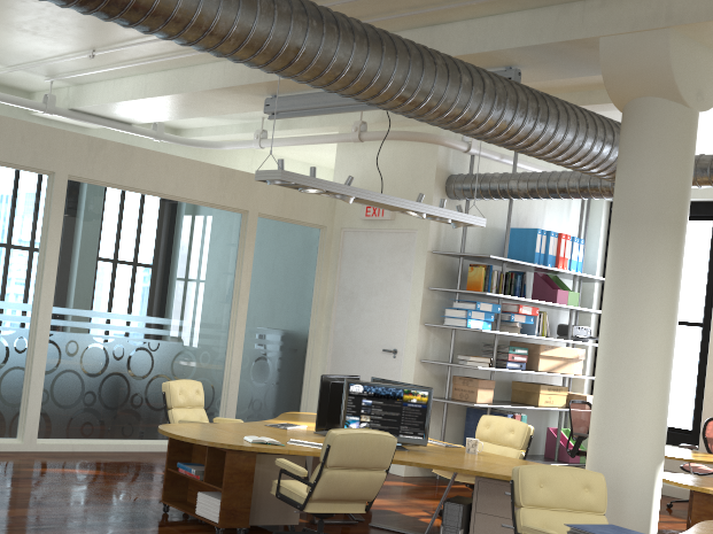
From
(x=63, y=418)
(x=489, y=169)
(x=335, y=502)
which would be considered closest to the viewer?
(x=335, y=502)

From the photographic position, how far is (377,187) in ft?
44.8

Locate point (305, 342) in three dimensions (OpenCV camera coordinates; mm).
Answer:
(-682, 1016, 13860)

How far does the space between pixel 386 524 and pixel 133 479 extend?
7.95 feet

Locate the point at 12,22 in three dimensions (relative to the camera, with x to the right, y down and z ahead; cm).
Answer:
(-345, -251, 991)

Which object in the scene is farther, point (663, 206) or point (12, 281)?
point (12, 281)

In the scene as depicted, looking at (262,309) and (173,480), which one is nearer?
(173,480)

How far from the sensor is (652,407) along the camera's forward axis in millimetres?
8174

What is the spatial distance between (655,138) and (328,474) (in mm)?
3479

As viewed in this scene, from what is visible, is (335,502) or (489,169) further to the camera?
(489,169)

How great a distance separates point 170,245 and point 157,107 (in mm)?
1747

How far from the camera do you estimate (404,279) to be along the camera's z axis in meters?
13.3

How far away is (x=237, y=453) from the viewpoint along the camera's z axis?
26.2 feet

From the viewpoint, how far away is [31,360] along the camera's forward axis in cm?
1048

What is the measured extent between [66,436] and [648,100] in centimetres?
667

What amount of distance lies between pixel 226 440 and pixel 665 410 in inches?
127

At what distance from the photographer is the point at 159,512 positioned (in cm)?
846

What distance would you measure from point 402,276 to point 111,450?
4.30 m

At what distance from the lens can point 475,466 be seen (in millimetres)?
8716

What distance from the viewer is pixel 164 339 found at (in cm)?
1196

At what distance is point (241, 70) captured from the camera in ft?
35.4

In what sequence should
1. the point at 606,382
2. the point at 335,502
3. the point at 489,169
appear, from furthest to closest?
the point at 489,169, the point at 606,382, the point at 335,502

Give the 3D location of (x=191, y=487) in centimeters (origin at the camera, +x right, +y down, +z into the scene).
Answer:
(-139, 189, 864)
